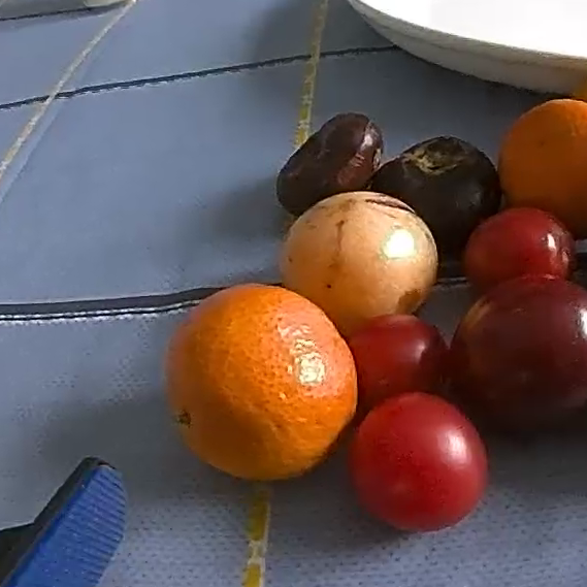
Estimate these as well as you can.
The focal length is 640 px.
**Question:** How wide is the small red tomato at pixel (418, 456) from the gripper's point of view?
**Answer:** Approx. 3.0 cm.

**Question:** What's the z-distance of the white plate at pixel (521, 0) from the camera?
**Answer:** Approx. 34.8 cm.

